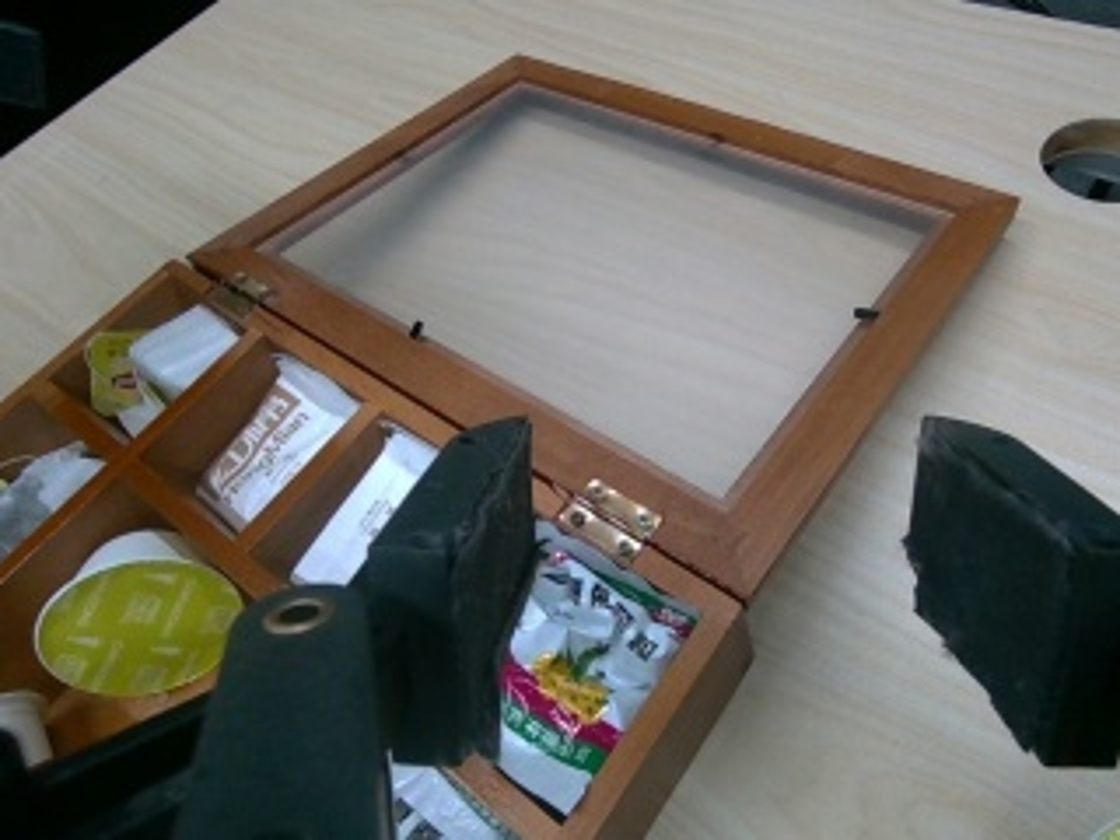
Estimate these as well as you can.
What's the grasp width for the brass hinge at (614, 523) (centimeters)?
1.5 cm
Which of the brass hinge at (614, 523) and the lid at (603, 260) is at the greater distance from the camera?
The lid
